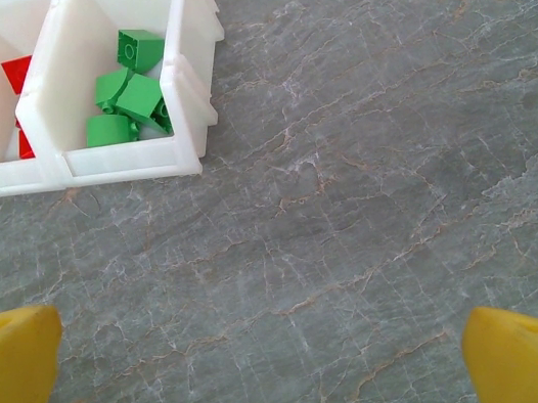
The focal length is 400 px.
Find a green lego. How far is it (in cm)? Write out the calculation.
Location: (110, 84)
Edges: (99, 106), (117, 71)
Span in pixels = sqrt((117 - 99)**2 + (106 - 71)**2) = 39 px
True span ~ 3.4 cm
Distance from the camera = focal length * true span / span in pixels = 400 * 3.4 / 39 = 34.9 cm
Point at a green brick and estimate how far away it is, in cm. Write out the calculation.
Location: (106, 128)
Edges: (87, 132), (136, 126)
Span in pixels = sqrt((136 - 87)**2 + (132 - 126)**2) = 49 px
True span ~ 3.9 cm
Distance from the camera = focal length * true span / span in pixels = 400 * 3.9 / 49 = 31.8 cm
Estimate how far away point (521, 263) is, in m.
0.223
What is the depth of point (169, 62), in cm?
26.5
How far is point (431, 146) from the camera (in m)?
0.266
